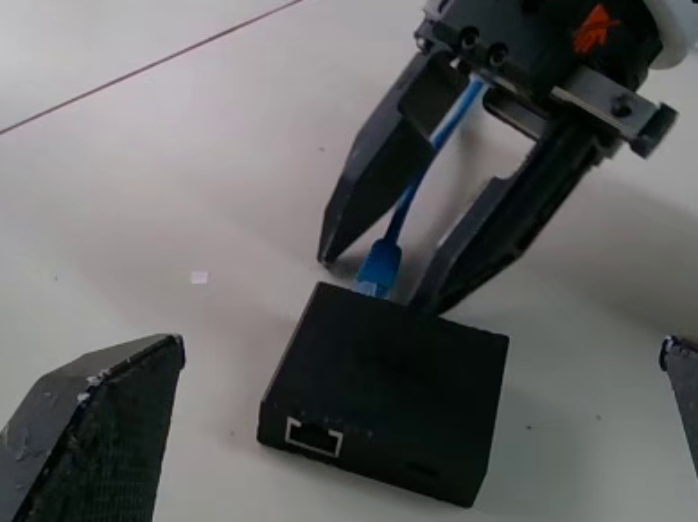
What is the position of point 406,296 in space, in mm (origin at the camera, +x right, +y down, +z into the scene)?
(17, 11, 210)

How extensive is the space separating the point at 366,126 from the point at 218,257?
0.199 feet

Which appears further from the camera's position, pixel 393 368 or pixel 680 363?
pixel 393 368

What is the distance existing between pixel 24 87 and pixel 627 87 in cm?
20.2

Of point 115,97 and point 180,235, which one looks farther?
point 115,97

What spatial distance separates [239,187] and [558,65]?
0.344 feet

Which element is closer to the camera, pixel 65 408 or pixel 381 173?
pixel 65 408

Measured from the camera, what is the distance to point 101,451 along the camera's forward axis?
0.236 feet

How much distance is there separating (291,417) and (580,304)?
0.10m

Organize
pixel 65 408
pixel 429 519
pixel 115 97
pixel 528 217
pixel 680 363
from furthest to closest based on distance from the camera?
1. pixel 115 97
2. pixel 528 217
3. pixel 429 519
4. pixel 680 363
5. pixel 65 408

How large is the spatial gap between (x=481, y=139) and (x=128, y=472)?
0.22m

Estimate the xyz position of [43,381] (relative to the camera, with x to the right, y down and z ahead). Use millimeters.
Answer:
(-34, 13, 79)

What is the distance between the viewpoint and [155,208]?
21.9cm

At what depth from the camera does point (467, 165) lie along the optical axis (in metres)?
0.26

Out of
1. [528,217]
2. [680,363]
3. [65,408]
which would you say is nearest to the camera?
[65,408]

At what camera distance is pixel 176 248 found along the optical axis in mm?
208

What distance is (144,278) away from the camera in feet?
0.65

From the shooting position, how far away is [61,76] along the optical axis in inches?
10.40

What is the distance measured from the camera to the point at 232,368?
0.594 ft

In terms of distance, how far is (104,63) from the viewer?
0.899 feet

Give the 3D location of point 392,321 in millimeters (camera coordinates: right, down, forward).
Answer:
(11, 16, 180)

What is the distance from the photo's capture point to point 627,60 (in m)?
0.19

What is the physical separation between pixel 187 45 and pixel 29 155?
0.09 m
